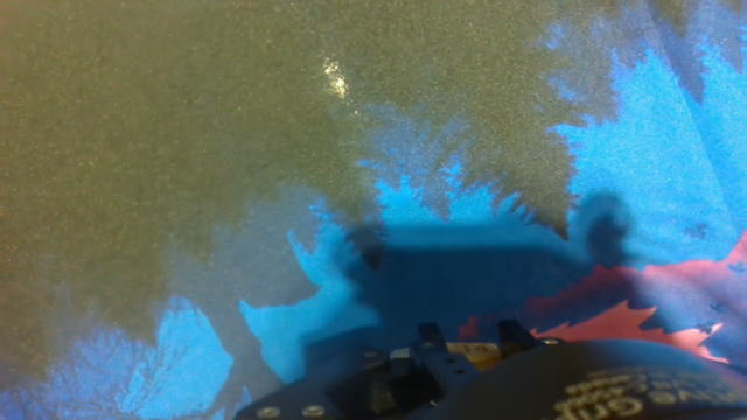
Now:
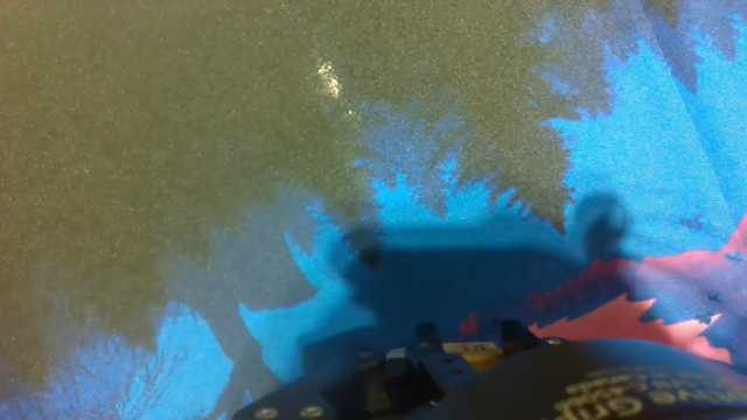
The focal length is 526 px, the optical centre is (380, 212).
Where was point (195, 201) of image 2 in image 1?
[199, 196]
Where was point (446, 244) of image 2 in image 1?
[448, 247]
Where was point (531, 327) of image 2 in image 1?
[531, 331]
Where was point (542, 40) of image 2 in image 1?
[549, 46]
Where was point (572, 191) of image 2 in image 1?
[576, 198]
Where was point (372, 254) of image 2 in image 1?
[375, 254]
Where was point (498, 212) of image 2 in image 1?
[502, 217]
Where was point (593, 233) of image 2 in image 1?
[596, 240]
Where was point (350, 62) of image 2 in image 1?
[358, 63]
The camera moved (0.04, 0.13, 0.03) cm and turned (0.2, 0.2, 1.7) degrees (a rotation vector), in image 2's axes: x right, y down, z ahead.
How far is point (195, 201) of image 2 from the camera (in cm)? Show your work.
Same point in image 1: (199, 196)
Lens distortion: small
Corrected for the turn = (199, 196) rotated by (-0.2, -0.2, -1.7) degrees = (197, 203)
Disparity in x = 197 − 195 = 2 px, too small to triangulate
Depth by eye ≈ 23.5 cm
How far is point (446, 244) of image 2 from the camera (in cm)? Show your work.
Same point in image 1: (448, 247)
Lens distortion: small
Corrected for the turn = (448, 247) rotated by (-0.2, -0.2, -1.7) degrees = (447, 247)
Disparity in y = 247 − 244 = 3 px, too small to triangulate
Depth by eye ≈ 24.6 cm
